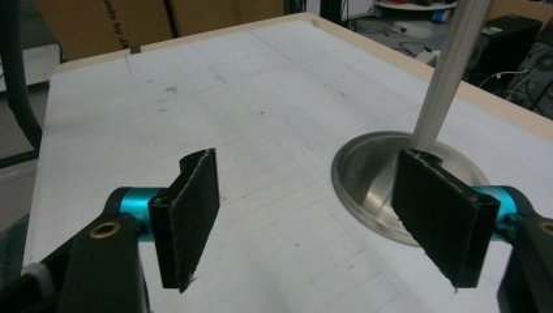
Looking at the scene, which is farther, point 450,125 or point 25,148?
point 25,148

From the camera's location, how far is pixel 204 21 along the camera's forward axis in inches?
72.80

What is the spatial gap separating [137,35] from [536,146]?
200.5cm

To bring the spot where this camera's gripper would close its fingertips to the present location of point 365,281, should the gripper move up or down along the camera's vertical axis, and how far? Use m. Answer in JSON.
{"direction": "down", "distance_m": 0.083}

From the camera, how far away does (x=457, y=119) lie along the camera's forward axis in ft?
1.132

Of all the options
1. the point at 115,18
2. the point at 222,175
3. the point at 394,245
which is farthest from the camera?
the point at 115,18

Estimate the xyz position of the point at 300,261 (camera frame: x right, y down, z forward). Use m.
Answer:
(0.019, 0.081, 0.217)

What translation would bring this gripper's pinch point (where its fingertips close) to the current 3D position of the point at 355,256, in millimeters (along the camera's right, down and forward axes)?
(52, 71, 105)

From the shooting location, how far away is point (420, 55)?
79.57 inches

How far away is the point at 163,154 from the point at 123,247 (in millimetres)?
278

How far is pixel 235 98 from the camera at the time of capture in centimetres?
40.5

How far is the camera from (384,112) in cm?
36.1

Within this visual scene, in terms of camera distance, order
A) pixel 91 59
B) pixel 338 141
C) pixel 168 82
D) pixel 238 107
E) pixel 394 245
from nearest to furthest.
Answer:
pixel 394 245 < pixel 338 141 < pixel 238 107 < pixel 168 82 < pixel 91 59

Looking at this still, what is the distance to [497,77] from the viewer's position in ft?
5.088

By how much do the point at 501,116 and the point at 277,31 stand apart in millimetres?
435

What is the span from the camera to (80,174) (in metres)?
0.300

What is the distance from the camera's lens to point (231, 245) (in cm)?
22.9

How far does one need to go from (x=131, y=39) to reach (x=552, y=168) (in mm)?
2036

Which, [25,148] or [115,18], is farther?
[115,18]

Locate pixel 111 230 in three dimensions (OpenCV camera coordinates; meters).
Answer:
(-0.037, 0.017, 0.064)

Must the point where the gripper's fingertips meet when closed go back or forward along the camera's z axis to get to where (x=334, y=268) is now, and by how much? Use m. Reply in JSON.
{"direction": "forward", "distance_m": 0.099}

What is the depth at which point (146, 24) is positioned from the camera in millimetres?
1755

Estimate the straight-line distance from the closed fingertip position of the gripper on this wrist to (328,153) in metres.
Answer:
0.201

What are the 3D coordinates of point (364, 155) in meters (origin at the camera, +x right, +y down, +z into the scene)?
(0.093, 0.000, 0.298)

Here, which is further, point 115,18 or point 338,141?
point 115,18

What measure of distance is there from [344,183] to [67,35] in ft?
6.470

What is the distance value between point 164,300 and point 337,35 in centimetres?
59.9
